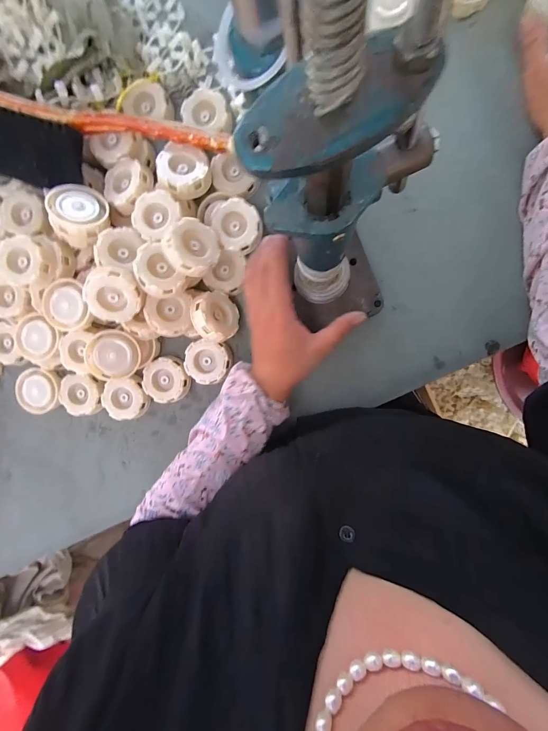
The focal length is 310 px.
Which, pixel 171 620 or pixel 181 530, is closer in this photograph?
pixel 171 620

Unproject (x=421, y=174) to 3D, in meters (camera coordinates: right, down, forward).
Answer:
(0.174, -0.226, 0.370)

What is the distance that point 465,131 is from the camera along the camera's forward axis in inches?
13.86

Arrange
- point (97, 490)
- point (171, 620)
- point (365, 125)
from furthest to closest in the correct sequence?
point (97, 490)
point (171, 620)
point (365, 125)

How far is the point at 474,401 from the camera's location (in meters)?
0.766

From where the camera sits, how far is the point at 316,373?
407 mm

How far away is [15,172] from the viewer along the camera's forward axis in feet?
1.223

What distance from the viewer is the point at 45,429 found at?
0.463m

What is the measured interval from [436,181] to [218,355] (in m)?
0.336

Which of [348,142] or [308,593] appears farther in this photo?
[308,593]

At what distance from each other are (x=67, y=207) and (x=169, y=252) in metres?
0.141

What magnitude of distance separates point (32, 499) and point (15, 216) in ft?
1.324

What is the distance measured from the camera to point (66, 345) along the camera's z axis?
41.0cm

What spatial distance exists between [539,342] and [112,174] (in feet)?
1.767

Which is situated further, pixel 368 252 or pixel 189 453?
pixel 368 252

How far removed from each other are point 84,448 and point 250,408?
0.928 feet

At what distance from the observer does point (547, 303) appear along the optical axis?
0.332 metres

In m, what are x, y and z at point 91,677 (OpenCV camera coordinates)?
(-0.113, 0.193, 0.194)

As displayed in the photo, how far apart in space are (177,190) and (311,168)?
31.5 centimetres

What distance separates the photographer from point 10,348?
443 millimetres

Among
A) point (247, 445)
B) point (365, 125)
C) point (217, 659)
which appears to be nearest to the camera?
point (365, 125)

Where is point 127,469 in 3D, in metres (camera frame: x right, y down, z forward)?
(-0.212, 0.151, 0.453)

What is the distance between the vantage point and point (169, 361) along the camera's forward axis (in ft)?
1.387
